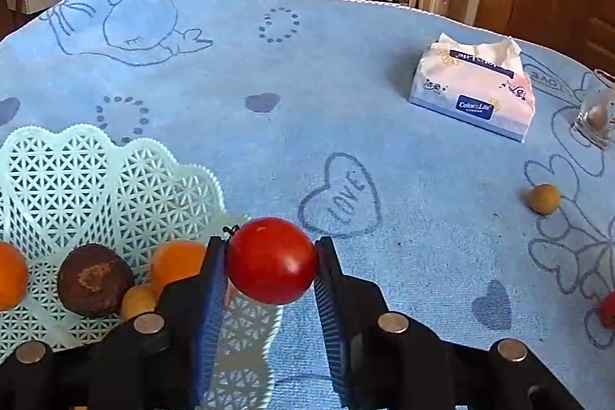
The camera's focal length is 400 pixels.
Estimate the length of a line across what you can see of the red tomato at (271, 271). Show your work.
True size ≈ 2.6 cm
Endpoints: (271, 217), (271, 304)
Apparent size = 304 − 217 = 87 px
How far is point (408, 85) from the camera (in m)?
0.400
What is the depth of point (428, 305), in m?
0.207
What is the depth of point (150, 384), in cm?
6.3
